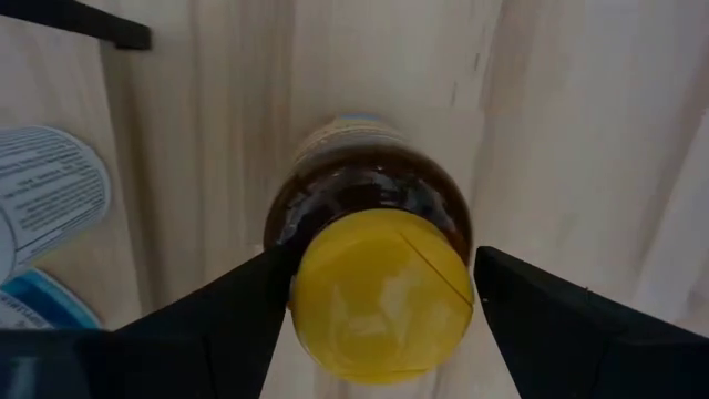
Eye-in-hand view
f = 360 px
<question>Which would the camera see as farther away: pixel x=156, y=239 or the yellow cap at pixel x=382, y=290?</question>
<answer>pixel x=156, y=239</answer>
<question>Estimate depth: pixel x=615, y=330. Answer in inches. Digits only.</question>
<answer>2.4</answer>
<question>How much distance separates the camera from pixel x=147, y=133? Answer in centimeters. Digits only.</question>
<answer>19.7</answer>
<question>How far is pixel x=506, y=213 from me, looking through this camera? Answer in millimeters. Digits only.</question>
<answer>234</answer>
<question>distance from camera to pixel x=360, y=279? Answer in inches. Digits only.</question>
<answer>3.4</answer>
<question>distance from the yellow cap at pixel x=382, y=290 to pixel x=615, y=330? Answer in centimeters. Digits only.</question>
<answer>4.5</answer>
